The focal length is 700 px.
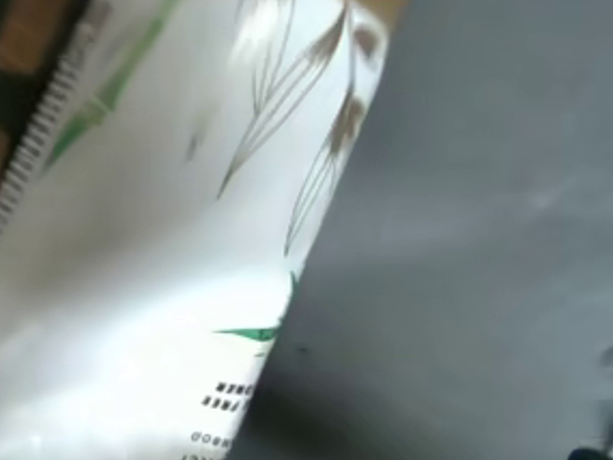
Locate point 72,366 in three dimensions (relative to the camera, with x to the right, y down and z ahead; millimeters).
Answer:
(-37, 22, 106)

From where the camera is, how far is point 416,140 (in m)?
0.149

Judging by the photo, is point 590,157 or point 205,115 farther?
point 590,157

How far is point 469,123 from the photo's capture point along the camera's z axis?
14.8cm

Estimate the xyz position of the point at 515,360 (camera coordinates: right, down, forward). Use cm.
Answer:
(4.2, 2.7, 15.2)

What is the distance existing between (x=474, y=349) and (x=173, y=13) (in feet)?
0.309

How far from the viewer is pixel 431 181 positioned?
150mm

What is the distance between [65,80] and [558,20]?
0.095 metres

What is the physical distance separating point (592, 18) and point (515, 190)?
35mm

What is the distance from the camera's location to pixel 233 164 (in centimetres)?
10.5

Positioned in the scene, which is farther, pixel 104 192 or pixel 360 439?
pixel 360 439

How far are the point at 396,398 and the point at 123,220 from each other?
0.262 ft

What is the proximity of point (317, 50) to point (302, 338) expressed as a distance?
0.238 ft

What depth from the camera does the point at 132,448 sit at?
4.33 inches

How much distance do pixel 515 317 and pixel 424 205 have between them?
2.9 cm

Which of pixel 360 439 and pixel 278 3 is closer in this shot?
pixel 278 3

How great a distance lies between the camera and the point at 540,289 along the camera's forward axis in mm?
150

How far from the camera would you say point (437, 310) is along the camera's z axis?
0.153m

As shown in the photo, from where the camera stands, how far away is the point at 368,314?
0.155m

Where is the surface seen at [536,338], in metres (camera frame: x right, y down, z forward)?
(0.046, 0.022, 0.151)

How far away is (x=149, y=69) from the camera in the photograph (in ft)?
0.329
